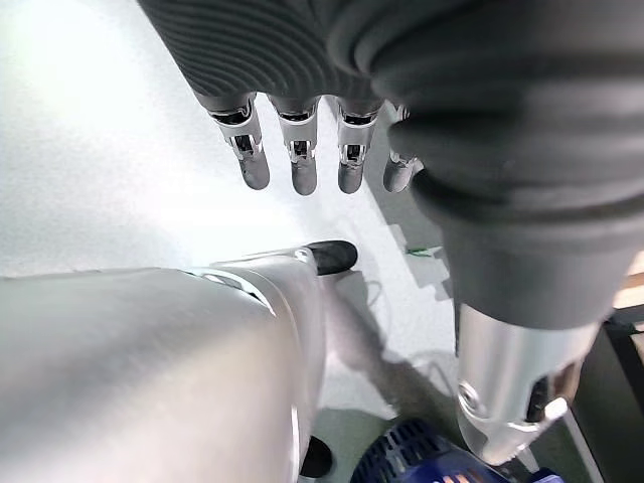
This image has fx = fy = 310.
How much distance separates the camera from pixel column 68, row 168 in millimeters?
about 643 mm
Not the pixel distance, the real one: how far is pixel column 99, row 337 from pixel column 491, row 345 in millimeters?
about 92 mm
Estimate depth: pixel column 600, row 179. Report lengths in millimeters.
about 46 mm
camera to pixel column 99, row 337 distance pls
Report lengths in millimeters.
about 75 mm
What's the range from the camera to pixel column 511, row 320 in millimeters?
about 66 mm
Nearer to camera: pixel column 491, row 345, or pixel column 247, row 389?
pixel column 491, row 345
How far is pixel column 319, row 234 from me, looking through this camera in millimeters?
about 657 mm
